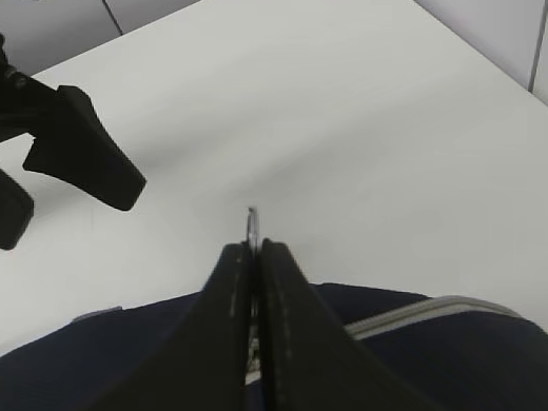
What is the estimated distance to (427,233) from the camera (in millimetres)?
428

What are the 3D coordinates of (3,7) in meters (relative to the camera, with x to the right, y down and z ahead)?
(-0.380, -0.278, 0.707)

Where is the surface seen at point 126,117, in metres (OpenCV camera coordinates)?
(-0.180, -0.108, 0.623)

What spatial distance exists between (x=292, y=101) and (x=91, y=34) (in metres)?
0.395

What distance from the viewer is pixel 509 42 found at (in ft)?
1.612

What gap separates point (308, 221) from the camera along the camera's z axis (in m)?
0.464

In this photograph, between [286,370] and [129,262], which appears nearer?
[286,370]

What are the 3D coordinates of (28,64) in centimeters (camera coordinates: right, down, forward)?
(-37.7, -21.6, 77.9)

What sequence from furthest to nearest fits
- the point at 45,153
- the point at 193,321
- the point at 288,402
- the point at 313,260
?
1. the point at 313,260
2. the point at 45,153
3. the point at 193,321
4. the point at 288,402

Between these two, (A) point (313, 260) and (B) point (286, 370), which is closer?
(B) point (286, 370)

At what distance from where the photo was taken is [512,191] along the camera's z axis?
0.432m

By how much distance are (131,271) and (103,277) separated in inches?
1.05

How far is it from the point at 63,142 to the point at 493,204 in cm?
33.1

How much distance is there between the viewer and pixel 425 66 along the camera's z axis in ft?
1.789

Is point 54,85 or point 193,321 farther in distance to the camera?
point 54,85

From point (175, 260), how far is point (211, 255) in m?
0.034

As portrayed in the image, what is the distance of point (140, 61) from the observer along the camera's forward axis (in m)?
0.691

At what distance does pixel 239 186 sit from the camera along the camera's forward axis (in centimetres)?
50.9

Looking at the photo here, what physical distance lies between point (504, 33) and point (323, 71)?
0.187m

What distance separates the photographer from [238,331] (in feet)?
0.276

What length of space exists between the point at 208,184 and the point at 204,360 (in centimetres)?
45.2

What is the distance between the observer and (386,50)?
0.577 meters

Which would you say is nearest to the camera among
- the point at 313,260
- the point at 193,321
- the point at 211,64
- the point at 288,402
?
the point at 288,402
